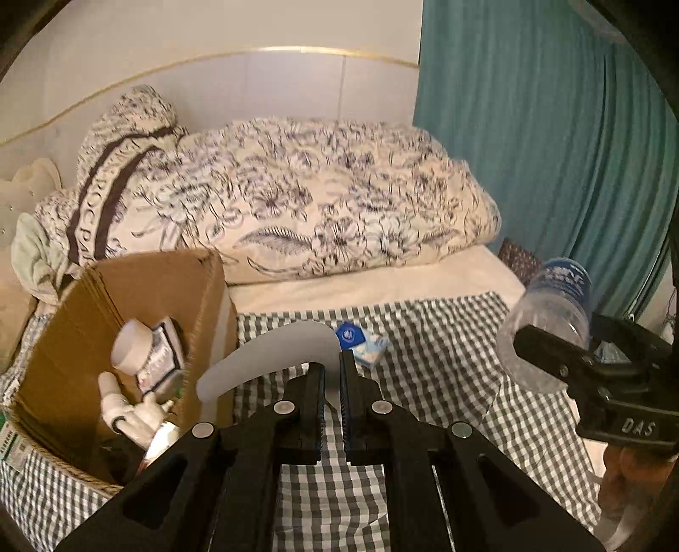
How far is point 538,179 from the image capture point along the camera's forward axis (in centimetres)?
118.8

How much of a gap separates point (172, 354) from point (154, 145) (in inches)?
20.48

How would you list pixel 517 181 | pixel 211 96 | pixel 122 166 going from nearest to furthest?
1. pixel 122 166
2. pixel 211 96
3. pixel 517 181

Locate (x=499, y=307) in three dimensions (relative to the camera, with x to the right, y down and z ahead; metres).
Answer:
(0.329, 0.031, 0.429)

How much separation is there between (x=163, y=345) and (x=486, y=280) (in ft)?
2.079

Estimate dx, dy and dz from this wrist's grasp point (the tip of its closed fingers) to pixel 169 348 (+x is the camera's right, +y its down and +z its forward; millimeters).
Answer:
(-211, 41, 164)

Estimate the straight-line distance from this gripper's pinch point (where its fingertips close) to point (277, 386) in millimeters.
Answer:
223

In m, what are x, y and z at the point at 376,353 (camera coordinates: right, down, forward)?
(0.064, 0.086, 0.348)

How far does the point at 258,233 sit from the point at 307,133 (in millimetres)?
347

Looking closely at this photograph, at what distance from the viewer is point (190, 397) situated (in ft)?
0.515

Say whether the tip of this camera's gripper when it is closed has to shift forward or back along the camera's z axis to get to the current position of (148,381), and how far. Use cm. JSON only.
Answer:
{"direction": "forward", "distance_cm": 12.8}

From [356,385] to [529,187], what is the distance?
186.6 cm

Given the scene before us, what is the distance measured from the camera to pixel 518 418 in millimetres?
270

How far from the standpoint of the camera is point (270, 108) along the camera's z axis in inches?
34.52

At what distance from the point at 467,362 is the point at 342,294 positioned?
246 mm

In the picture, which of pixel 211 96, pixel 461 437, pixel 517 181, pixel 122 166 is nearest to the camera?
pixel 461 437

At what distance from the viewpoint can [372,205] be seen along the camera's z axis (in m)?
0.495

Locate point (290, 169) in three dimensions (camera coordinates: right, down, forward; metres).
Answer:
(-0.084, -0.266, 0.524)

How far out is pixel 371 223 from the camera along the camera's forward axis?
0.481 metres

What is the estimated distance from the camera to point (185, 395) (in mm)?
150

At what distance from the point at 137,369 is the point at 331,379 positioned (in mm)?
308

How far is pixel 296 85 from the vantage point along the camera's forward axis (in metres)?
0.820

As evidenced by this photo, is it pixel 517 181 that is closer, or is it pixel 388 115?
pixel 388 115

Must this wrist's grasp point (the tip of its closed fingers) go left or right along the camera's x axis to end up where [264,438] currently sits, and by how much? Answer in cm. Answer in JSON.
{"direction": "left", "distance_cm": 1.8}

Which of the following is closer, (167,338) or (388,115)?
(167,338)

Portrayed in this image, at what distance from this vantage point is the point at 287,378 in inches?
13.13

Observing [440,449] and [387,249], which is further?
[387,249]
